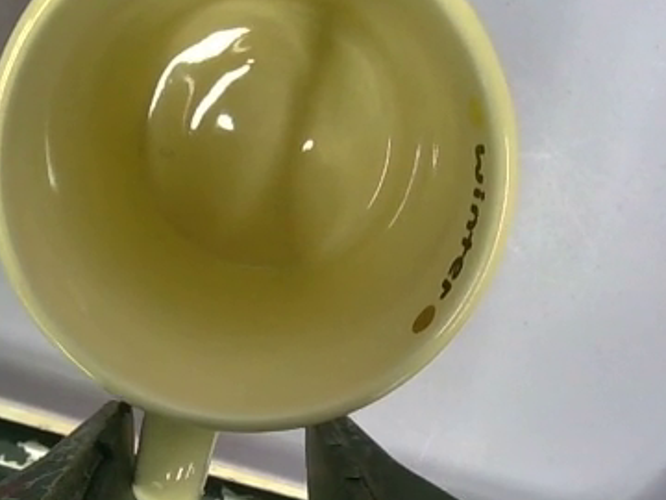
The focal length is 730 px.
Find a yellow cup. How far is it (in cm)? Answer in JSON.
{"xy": [250, 145], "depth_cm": 15.7}
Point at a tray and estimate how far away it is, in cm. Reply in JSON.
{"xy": [657, 10], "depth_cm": 18.2}
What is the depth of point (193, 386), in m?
0.123
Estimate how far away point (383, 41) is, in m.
0.130
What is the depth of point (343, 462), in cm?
11.4
